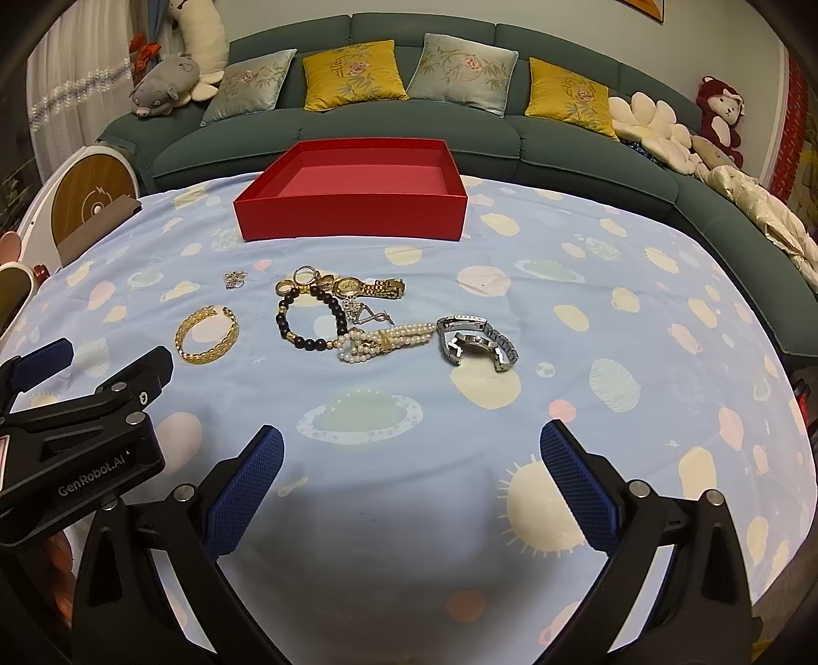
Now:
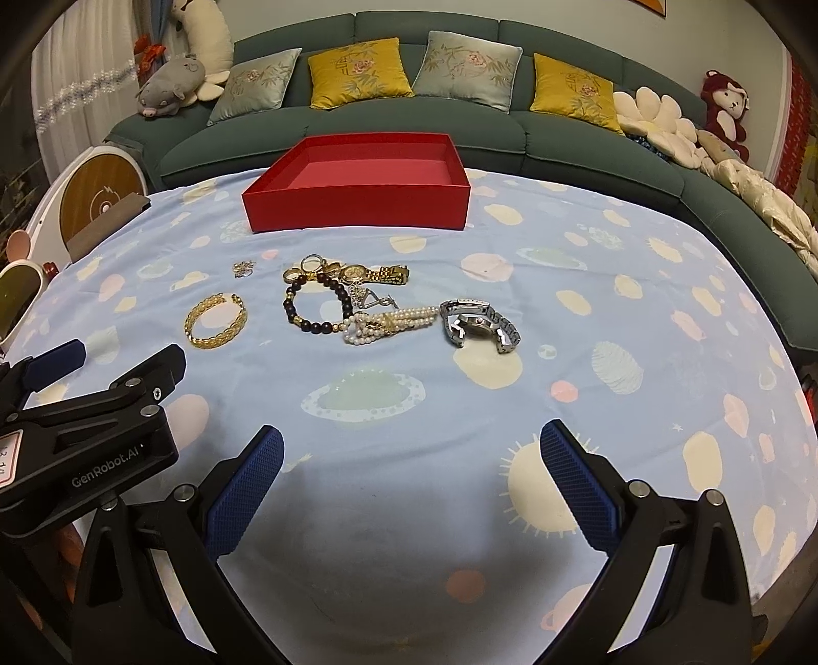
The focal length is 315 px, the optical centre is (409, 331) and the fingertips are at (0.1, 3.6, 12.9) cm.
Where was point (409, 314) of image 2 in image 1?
[405, 331]
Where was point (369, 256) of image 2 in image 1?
[364, 268]
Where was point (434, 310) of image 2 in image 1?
[431, 327]
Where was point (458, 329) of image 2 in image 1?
[455, 348]
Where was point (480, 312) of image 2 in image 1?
[477, 328]
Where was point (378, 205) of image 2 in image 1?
[373, 215]
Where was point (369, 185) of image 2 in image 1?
[363, 194]
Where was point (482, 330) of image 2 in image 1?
[479, 348]
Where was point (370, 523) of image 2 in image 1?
[369, 548]
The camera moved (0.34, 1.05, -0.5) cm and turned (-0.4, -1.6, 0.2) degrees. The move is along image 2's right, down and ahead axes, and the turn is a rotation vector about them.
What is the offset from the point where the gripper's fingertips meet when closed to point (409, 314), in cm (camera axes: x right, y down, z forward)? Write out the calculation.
In image 1: (405, 331)
Lens distortion: small
With the camera's turn undone = (405, 331) rotated by (0.4, 1.6, -0.2) degrees = (414, 329)
Disparity in y = 329 - 314 = 15 px
Pixels from centre = 329 - 331 = -2 px
Depth = (focal length * move down - pixels from centre * move ahead) / disparity = (315 * 1.05 - (-2) * (-0.5)) / 15 = (330.75 - 1) / 15 = 329.75 / 15 = 22.0 cm
Right of the camera = (x - centre x) * depth / focal length = (409 - 409) * 22.0 / 315 = 0.0 cm
Down from the camera = (y - centre y) * depth / focal length = (314 - 331) * 22.0 / 315 = -1.2 cm
From the fingertips = (right, down, depth) - fingertips = (0.0, -1.2, 22.0) - (0.1, 3.6, 12.9) = (-0.1, -4.8, 9.1) cm
Between the fingers? no
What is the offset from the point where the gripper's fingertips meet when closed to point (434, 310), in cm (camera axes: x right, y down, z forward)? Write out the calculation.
In image 1: (431, 327)
Lens distortion: small
With the camera's turn undone = (431, 327) rotated by (0.4, 1.6, -0.2) degrees = (440, 325)
Disparity in y = 325 - 310 = 15 px
Pixels from centre = 325 - 331 = -6 px
Depth = (focal length * move down - pixels from centre * move ahead) / disparity = (315 * 1.05 - (-6) * (-0.5)) / 15 = (330.75 - 3) / 15 = 327.75 / 15 = 21.9 cm
Right of the camera = (x - centre x) * depth / focal length = (434 - 409) * 21.9 / 315 = 1.7 cm
Down from the camera = (y - centre y) * depth / focal length = (310 - 331) * 21.9 / 315 = -1.5 cm
From the fingertips = (right, down, depth) - fingertips = (1.7, -1.5, 21.9) - (0.1, 3.6, 12.9) = (1.6, -5.1, 9.0) cm
Between the fingers? no
